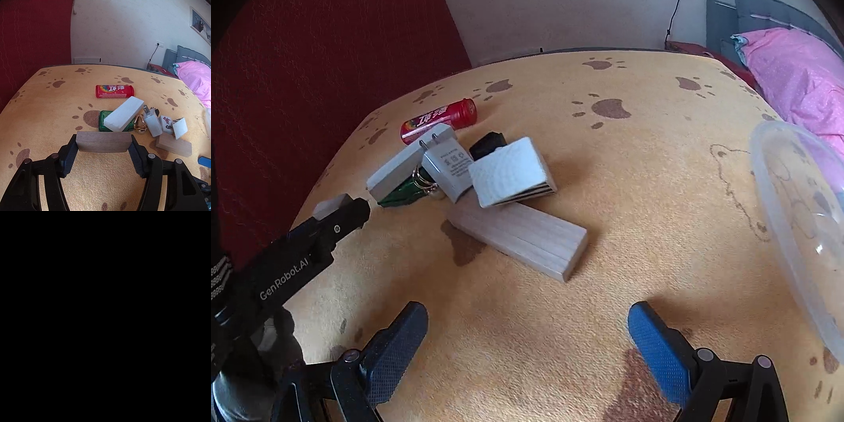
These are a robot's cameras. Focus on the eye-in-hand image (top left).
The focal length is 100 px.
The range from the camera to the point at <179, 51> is 113 cm.
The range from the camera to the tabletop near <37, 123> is 17 cm.
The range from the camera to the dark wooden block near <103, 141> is 10 cm.
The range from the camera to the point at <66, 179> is 10 cm.
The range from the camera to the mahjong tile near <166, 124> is 17 cm.
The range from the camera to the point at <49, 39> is 50 cm.
